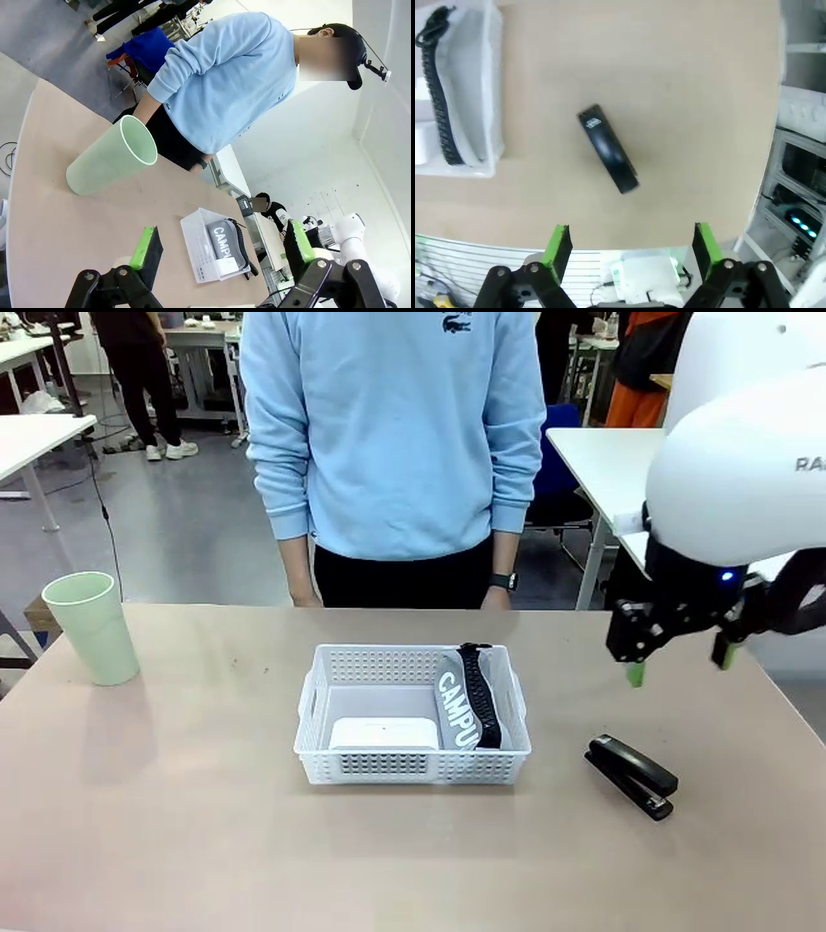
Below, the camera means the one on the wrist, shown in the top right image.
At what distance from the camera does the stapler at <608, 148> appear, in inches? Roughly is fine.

Around 11 in.

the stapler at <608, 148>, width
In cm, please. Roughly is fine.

Looks like 3 cm.

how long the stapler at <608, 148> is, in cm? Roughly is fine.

Maybe 11 cm.

